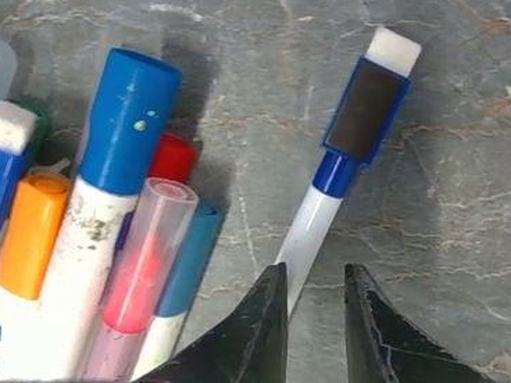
1. I'd like to know the width of the short blue plastic cap at x=140, y=78.
16 millimeters
2. Determine the length of the short blue plastic cap at x=140, y=78.
31 millimeters
3. How far away does the short blue plastic cap at x=140, y=78 sit from the point where this was shot?
130 millimeters
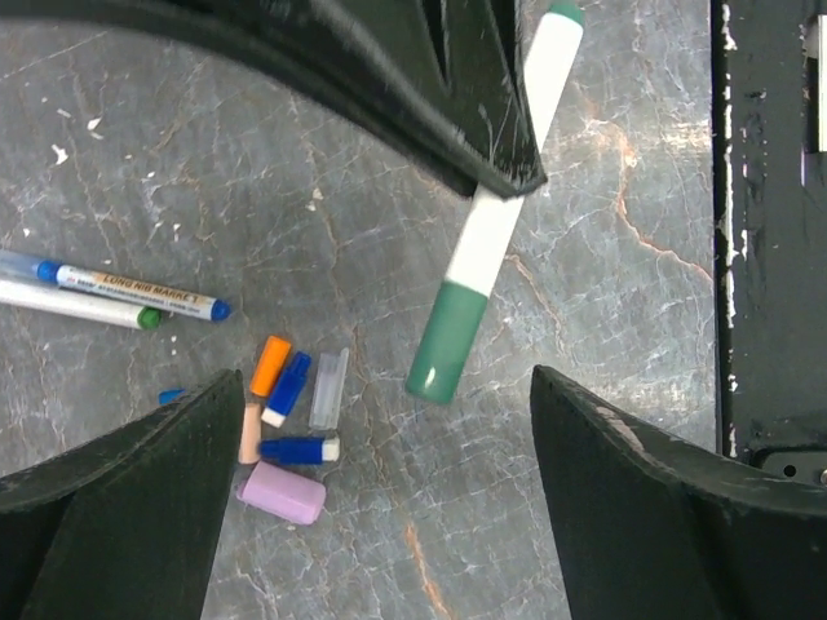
4. I'd like to know the width of the lilac cap at x=279, y=491.
21 millimeters
5. Determine the length of the lilac cap at x=279, y=491.
41 millimeters
6. How far away does the blue pen at x=8, y=264 sit from the point where this was shot?
299 millimeters
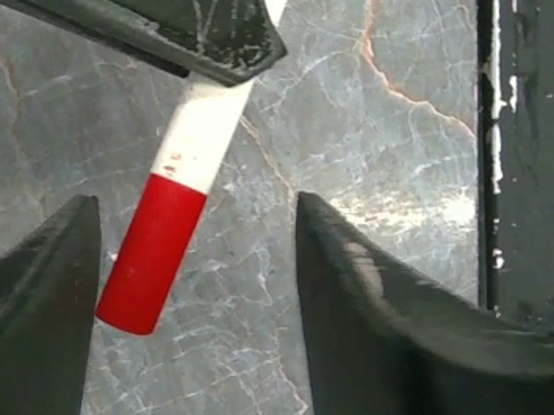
7. I'd like to know the width of the red cap at x=163, y=224.
12 millimeters
8. Determine the length of the red cap at x=163, y=224.
30 millimeters
9. How far away does the red cap at x=163, y=224 sit from the point where this was shot?
131 millimeters
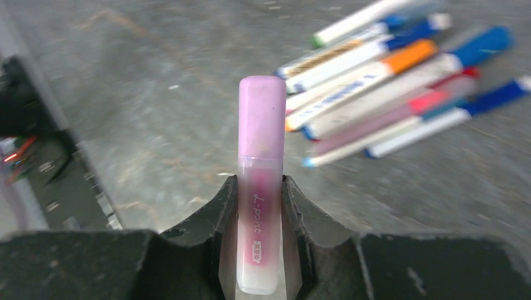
10. I'd like to know the width of the lilac-pink cap.
23 millimeters
11. Determine the length of the lilac-pink cap.
39 millimeters
12. How far away does the lilac-pink cap sit from the point where this was shot?
130 millimeters
